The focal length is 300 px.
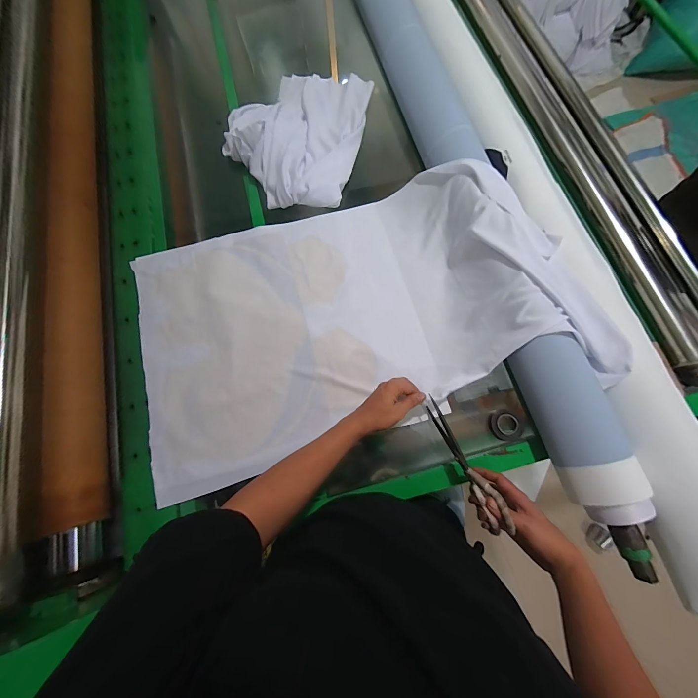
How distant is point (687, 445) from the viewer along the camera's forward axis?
47.6 cm

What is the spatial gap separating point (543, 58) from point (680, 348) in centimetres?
95.4

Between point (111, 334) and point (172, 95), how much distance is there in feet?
3.26

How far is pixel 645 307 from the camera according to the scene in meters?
0.65

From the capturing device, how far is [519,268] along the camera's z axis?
541 millimetres

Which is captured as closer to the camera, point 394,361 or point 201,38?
point 394,361

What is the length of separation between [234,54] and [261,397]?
205.9 centimetres

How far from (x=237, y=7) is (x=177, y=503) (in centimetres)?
224.5

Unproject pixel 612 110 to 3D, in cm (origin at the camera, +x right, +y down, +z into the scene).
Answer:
(149.6, -135.3, 169.5)

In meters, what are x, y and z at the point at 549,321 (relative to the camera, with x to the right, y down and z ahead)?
(0.344, -0.048, 0.511)

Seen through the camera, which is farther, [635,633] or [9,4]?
[635,633]

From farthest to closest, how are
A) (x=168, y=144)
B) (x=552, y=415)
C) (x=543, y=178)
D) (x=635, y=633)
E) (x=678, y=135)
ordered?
(x=678, y=135) > (x=635, y=633) > (x=168, y=144) > (x=543, y=178) > (x=552, y=415)

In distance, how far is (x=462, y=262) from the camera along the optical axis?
62.5 centimetres

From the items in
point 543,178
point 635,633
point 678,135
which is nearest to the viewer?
point 543,178

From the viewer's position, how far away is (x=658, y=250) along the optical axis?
760 mm

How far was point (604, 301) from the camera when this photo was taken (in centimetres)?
53.7

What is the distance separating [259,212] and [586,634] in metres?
0.93

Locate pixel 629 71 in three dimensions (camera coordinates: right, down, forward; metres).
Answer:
(1.536, -1.519, 1.636)

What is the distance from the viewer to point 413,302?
66.1 centimetres

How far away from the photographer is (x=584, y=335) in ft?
1.70

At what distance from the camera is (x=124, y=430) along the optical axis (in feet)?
2.00

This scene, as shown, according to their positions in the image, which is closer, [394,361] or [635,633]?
[394,361]

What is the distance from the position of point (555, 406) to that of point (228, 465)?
61.3 centimetres
